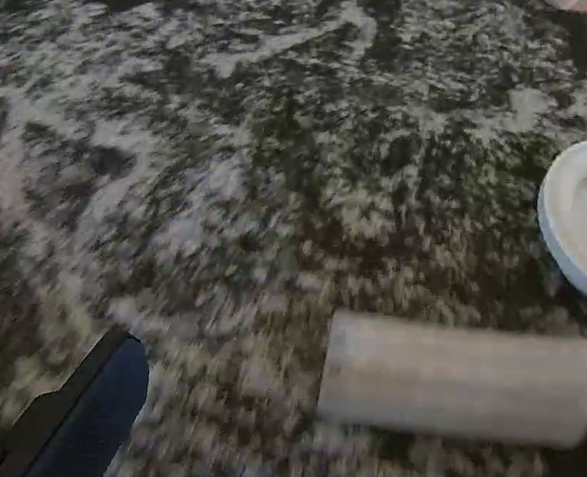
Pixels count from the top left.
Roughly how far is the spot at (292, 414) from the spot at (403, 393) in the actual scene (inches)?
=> 1.2 inches.
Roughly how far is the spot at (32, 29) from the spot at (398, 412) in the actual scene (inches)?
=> 8.9 inches.
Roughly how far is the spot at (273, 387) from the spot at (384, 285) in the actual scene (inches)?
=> 1.6 inches.
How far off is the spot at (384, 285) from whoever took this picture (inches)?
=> 5.2 inches.
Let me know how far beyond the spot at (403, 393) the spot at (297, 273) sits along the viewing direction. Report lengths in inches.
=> 1.2 inches.
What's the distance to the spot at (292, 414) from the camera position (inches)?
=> 4.6 inches.
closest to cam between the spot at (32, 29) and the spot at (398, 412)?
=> The spot at (398, 412).
